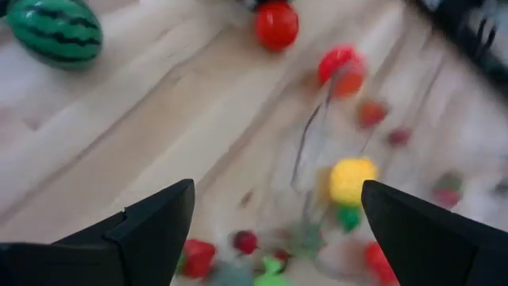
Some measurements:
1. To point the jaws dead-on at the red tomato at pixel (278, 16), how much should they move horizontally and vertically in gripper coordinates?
right by 1.4 centimeters, up by 9.4 centimeters
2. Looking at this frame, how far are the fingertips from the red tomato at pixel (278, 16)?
~24.4 centimeters
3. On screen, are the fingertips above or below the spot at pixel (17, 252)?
above
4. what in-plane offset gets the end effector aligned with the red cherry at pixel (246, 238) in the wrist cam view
left by 2.0 centimeters, down by 10.7 centimeters
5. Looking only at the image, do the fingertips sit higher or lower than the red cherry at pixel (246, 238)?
higher
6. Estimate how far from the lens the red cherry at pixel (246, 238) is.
~23.8 centimeters
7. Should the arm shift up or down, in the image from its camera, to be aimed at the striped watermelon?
up
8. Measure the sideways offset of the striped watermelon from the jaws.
left by 16.0 centimeters
